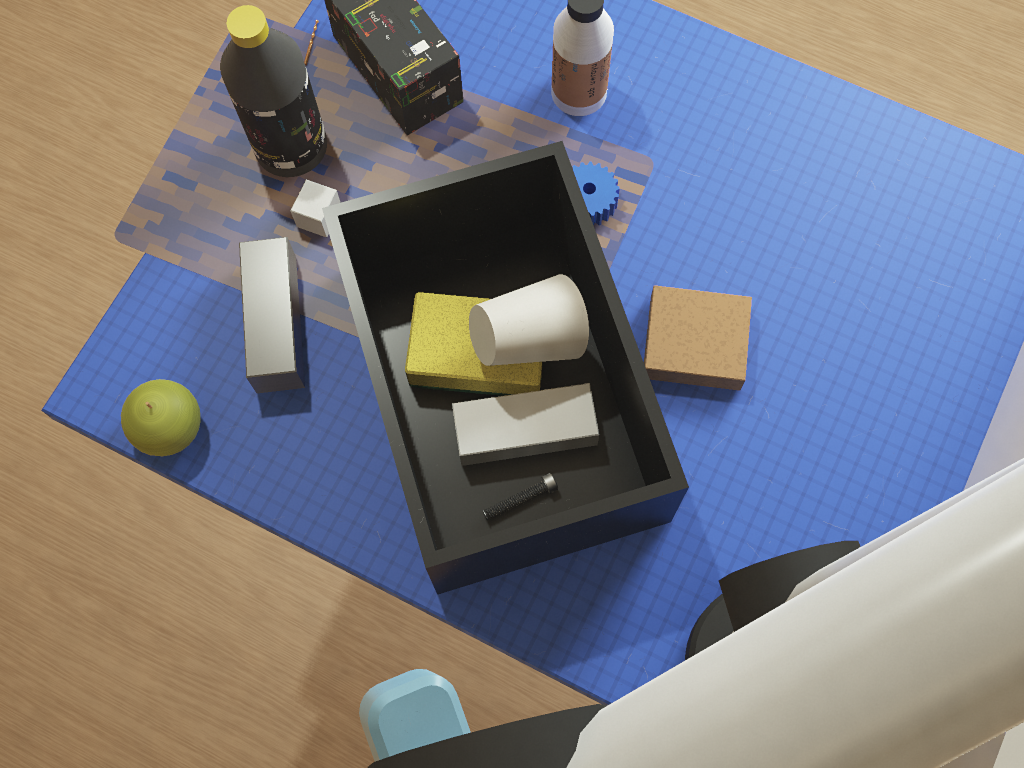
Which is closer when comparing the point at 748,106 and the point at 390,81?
the point at 390,81

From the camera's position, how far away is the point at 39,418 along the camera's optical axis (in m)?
1.948

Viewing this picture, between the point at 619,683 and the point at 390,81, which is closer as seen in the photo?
the point at 619,683

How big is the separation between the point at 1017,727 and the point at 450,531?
479 mm

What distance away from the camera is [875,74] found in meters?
2.130

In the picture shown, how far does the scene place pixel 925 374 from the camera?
1.047m

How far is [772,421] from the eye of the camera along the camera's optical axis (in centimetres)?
103.5

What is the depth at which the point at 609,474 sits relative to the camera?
1.019 m

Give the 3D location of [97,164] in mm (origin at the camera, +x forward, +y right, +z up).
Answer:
(2092, -707, 374)

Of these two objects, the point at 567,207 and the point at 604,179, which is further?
the point at 604,179

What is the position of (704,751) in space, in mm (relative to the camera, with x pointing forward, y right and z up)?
(422, 66, -126)

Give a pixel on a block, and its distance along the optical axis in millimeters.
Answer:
[525,424], 1000 millimeters

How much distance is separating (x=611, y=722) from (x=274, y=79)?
2.251 ft

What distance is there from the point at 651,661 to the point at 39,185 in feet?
5.051

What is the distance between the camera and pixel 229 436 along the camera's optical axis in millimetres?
1037

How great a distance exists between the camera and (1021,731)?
653mm

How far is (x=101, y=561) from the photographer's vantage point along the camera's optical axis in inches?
73.74

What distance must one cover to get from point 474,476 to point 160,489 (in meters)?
1.031
